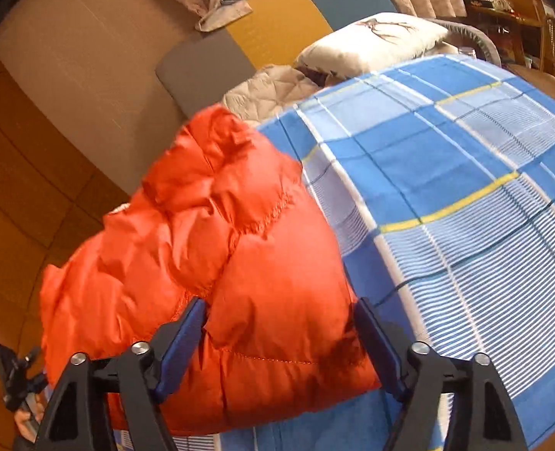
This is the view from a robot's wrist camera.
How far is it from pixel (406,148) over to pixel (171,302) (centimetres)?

24.8 cm

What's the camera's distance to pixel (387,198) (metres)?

0.191 m

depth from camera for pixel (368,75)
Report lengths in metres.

0.351 m

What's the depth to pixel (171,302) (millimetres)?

120 mm

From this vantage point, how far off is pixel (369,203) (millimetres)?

196 mm

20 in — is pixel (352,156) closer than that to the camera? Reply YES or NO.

YES

